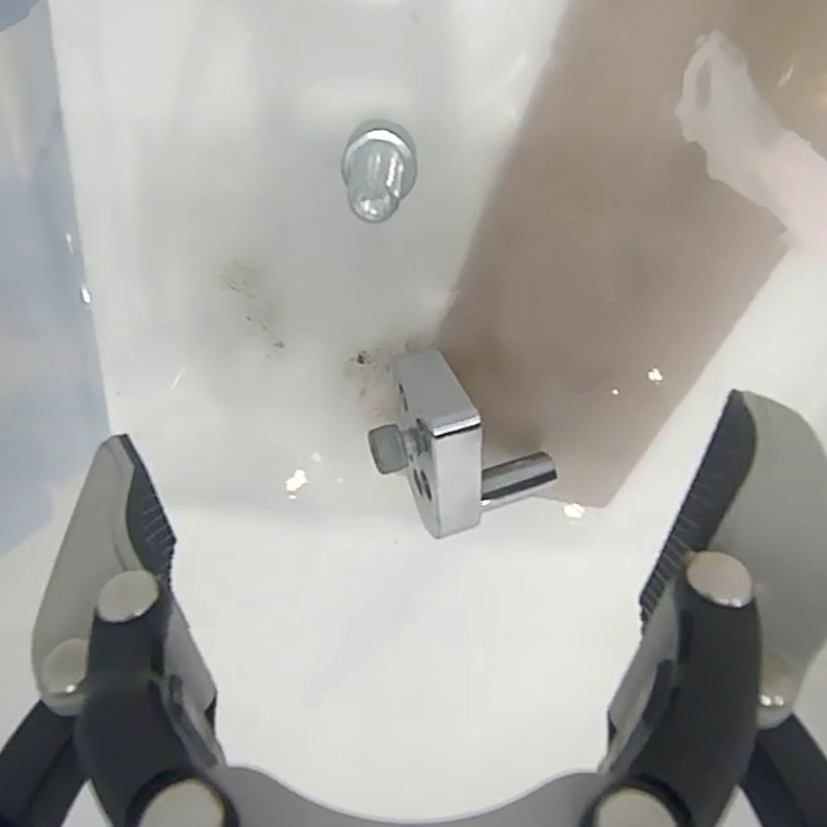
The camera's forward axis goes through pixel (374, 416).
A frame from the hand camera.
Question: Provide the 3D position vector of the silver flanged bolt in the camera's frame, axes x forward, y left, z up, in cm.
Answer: (10.9, 0.3, 4.4)

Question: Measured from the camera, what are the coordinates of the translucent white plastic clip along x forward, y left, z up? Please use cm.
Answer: (10.9, -6.5, 4.8)

